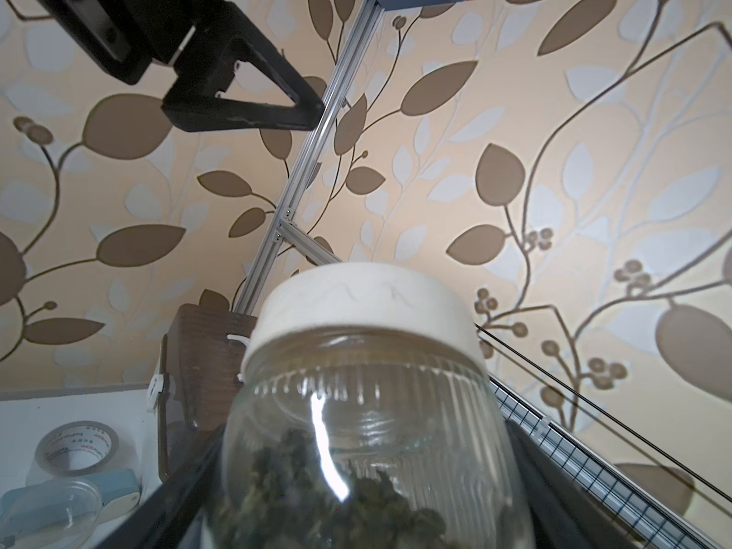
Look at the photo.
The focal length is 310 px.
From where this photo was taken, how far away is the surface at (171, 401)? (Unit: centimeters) 47.4
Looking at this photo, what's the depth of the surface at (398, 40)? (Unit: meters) 0.681
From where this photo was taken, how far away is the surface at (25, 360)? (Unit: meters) 0.576
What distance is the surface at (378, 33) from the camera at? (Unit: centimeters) 72.9
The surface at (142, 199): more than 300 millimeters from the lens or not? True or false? true
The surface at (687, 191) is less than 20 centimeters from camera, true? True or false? false
